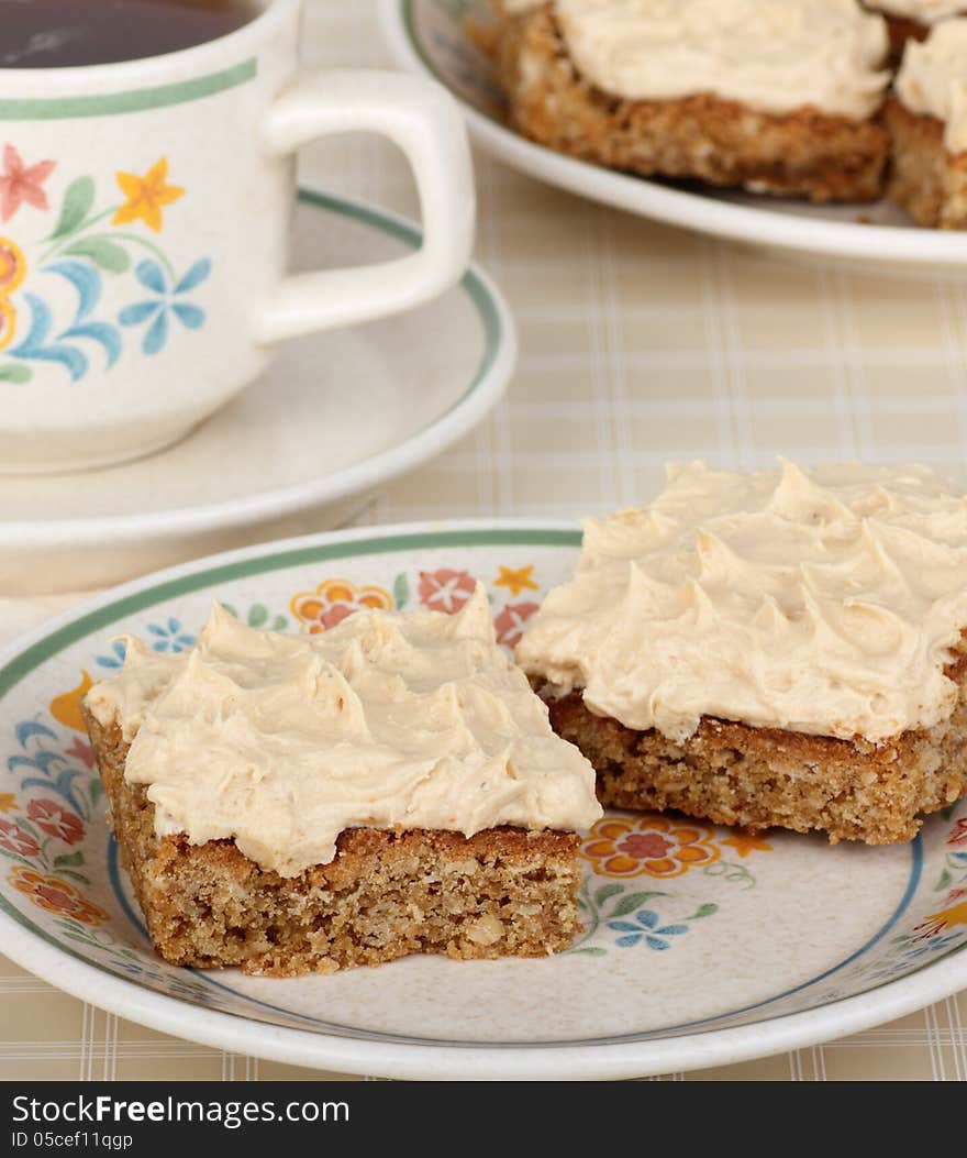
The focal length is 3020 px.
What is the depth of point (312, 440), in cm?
50.9
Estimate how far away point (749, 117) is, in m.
0.566
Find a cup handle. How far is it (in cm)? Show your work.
Position in the image: (434, 178)
Opposite edges: (353, 322), (399, 74)
Apparent span = √((399 - 353)² + (322 - 74)²) = 252 px
Actual span ≈ 4.0 cm
Depth = focal length · actual span / apparent span = 3020 · 4.0 / 252 = 47.9 cm
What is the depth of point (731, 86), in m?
0.563
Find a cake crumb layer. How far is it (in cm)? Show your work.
Position in the image: (342, 891)
Opposite edges: (130, 873), (577, 912)
Apparent span = √((577 - 130)² + (912 - 873)²) = 449 px
Actual span ≈ 5.9 cm
Depth = focal length · actual span / apparent span = 3020 · 5.9 / 449 = 39.7 cm
